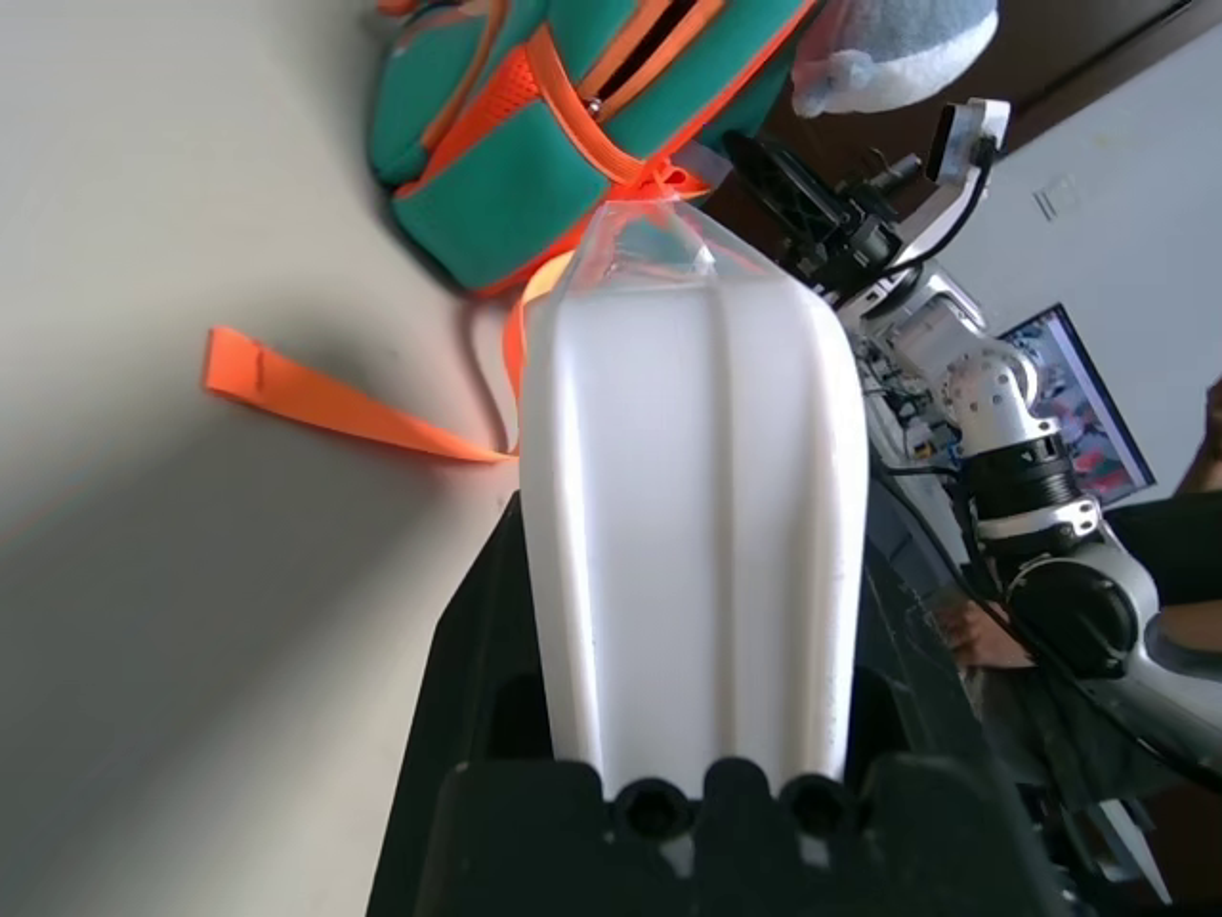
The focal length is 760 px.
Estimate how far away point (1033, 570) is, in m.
0.526
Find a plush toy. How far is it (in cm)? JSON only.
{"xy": [871, 56], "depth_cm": 32.7}
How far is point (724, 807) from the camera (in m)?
0.061
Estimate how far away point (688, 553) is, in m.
0.067
